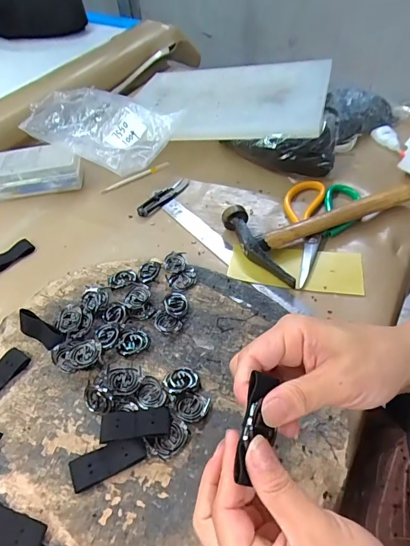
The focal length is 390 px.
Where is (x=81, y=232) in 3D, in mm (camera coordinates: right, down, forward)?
(-175, -58, 545)

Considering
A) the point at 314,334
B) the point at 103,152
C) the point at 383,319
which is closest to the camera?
the point at 314,334

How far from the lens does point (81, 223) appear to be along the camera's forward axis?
55.5 cm

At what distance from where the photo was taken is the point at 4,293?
0.482 m

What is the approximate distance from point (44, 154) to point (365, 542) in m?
0.620

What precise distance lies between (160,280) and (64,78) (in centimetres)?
90.6

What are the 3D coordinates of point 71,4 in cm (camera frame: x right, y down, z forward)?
(-32.7, -65.9, 94.3)

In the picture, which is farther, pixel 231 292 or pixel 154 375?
pixel 231 292

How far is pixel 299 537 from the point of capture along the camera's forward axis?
0.189 meters

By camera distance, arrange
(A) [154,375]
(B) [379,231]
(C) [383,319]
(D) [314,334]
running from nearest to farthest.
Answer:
(D) [314,334]
(A) [154,375]
(C) [383,319]
(B) [379,231]

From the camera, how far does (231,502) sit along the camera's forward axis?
0.680 ft

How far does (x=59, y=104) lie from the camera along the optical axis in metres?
0.660

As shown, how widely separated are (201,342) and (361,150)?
445mm

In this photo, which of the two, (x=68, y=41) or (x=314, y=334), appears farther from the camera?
(x=68, y=41)

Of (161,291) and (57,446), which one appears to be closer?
(57,446)

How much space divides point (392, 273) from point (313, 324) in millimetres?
258

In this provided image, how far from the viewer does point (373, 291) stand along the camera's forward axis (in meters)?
0.436

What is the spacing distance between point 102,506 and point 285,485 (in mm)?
173

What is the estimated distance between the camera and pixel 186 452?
1.065ft

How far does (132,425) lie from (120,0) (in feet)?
4.147

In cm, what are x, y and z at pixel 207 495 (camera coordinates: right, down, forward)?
(0.1, 13.1, 22.7)

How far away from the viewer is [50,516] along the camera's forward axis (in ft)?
0.988

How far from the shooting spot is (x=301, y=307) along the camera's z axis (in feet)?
1.403
